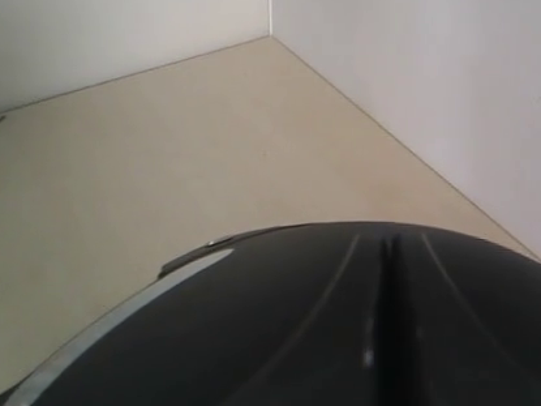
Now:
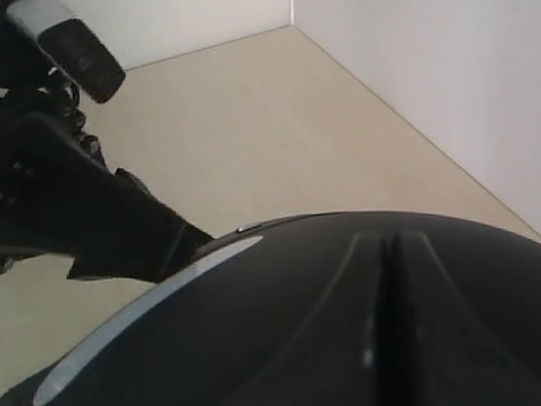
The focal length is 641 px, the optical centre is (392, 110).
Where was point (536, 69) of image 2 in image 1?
[513, 78]
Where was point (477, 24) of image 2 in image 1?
[455, 33]
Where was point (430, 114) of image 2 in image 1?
[410, 124]
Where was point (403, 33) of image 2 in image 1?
[381, 43]
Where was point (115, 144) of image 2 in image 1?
[89, 158]
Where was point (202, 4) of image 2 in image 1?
[178, 16]
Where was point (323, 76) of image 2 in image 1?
[302, 87]
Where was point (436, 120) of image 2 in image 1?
[415, 130]
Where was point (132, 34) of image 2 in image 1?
[106, 47]
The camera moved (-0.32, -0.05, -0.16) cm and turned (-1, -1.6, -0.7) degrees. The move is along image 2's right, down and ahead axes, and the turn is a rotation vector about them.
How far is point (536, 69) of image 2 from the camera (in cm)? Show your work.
Match in image 1: (513, 78)
Lens distortion: small
With the camera's turn undone = (513, 78) rotated by (1, 1.6, 0.7) degrees = (532, 68)
Shift in x = 532 − 536 = -4 px, too small to triangulate
Estimated depth ≈ 56.2 cm
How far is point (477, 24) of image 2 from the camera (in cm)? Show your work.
Match in image 1: (455, 33)
Lens distortion: small
With the camera's turn undone = (455, 33) rotated by (1, 1.6, 0.7) degrees = (474, 22)
Shift in x = 474 − 477 = -3 px, too small to triangulate
Estimated depth ≈ 60.1 cm
